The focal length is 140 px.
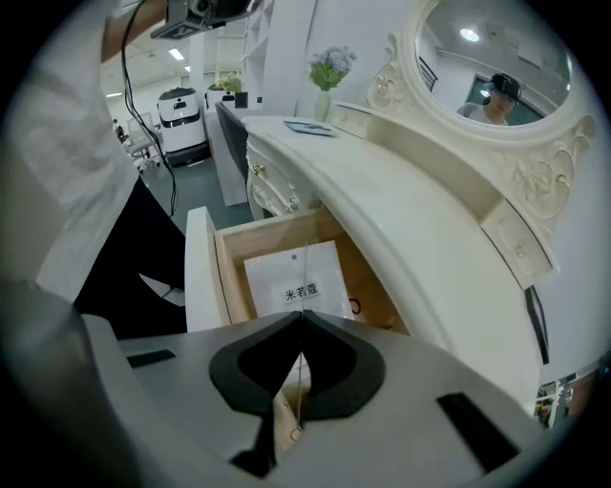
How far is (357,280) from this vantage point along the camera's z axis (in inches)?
9.09

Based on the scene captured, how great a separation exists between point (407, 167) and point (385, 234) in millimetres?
290

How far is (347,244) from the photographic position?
0.267m

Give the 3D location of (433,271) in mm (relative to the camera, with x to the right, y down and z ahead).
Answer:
(103, 24, 94)

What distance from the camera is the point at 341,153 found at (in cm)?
21.6

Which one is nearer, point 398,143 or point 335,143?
point 335,143

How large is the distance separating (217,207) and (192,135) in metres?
1.548

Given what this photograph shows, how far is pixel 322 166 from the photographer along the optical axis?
16.6 centimetres

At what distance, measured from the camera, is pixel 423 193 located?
0.188m

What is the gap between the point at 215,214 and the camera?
1.226 m

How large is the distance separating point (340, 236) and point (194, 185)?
2040 millimetres

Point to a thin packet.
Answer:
[306,280]

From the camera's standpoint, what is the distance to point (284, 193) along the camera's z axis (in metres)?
0.289

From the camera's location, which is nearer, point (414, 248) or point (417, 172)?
point (414, 248)

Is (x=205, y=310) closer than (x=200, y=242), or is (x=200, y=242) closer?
(x=205, y=310)

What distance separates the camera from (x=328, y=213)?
0.209 metres

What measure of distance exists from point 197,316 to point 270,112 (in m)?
1.220

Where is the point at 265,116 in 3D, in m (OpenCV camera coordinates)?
(-0.157, -0.474, 0.433)
